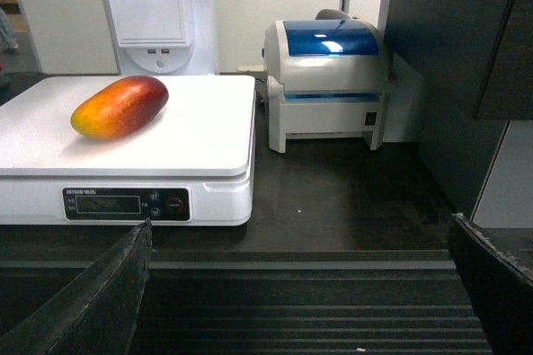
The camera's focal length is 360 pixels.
**Question:** Robot, is the scale at (202, 180) under 700 millimetres from your finger tips?
Options: Yes | No
**Answer:** Yes

**Question:** Which direction, left or right, aligns the end effector with the mango at (121, 107)?
Options: right | left
**Answer:** left

**Question:** What advance is still needed to bring the fingertips level with the mango at (121, 107)?
Options: 598 millimetres | 284 millimetres
**Answer:** 284 millimetres

